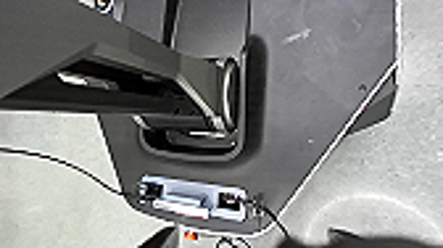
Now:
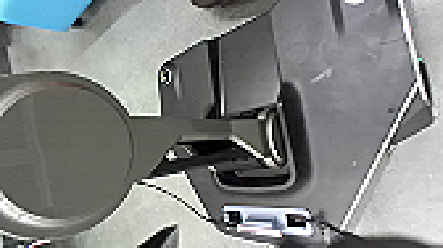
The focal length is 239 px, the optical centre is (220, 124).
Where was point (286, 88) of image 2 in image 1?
[253, 41]
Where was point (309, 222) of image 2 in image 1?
[244, 205]
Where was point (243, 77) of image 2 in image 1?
[203, 27]
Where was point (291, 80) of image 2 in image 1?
[261, 35]
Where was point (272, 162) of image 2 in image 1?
[222, 124]
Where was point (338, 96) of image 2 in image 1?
[310, 62]
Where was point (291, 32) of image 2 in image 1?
out of view
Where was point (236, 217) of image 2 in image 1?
[156, 191]
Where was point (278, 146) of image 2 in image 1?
[231, 106]
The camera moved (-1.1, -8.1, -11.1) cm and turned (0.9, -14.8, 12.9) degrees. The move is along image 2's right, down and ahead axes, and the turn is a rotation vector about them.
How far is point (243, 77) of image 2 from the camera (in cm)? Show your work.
Match in image 1: (203, 27)
Lens distortion: small
With the camera's turn undone = (203, 27) rotated by (-0.9, 14.8, -12.9) degrees = (244, 30)
Disparity in y = 30 - 77 = -47 px
Pixels from centre = 30 - 124 = -94 px
Depth = (focal length * move down - pixels from centre * move ahead) / disparity = (239 * (-8.1) - (-94) * (-11.1)) / (-47) = (-1935.9 - 1043.4) / (-47) = -2979.3 / (-47) = 63.4 cm
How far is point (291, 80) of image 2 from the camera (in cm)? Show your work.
Match in image 1: (261, 35)
Lens distortion: small
With the camera's turn undone = (261, 35) rotated by (-0.9, 14.8, -12.9) degrees = (305, 19)
Disparity in y = 19 - 80 = -61 px
Pixels from centre = 19 - 124 = -105 px
Depth = (focal length * move down - pixels from centre * move ahead) / disparity = (239 * (-8.1) - (-105) * (-11.1)) / (-61) = (-1935.9 - 1165.5) / (-61) = -3101.4 / (-61) = 50.8 cm
